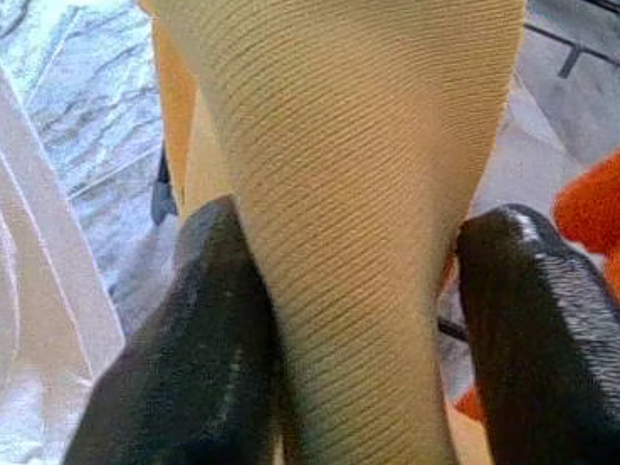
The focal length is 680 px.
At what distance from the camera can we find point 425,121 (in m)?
0.083

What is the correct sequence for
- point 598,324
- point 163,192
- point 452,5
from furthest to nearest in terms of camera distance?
point 163,192 > point 452,5 > point 598,324

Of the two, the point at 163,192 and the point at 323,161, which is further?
the point at 163,192

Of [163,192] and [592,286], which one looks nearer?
[592,286]

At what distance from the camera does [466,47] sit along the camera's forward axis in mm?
90

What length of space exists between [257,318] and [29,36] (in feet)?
3.675

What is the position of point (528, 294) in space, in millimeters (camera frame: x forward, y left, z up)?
(70, -23, -7)

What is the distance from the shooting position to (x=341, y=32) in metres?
0.079

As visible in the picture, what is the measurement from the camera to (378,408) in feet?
0.226

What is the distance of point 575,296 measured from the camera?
2.64 inches

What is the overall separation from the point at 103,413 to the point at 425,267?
1.45 inches

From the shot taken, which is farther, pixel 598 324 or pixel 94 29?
pixel 94 29

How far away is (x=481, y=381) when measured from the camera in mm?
76

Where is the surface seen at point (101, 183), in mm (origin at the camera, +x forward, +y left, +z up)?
(939, 281, 66)

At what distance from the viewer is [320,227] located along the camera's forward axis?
2.81 inches

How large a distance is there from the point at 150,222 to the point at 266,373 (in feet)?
2.885

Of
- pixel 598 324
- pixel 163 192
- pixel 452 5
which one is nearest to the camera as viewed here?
pixel 598 324

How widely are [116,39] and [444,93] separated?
108.1 centimetres

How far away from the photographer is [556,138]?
1.098 meters

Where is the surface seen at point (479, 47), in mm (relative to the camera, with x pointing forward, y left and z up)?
(91, -23, 25)

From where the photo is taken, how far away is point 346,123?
0.075 m

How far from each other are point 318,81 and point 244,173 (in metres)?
0.013
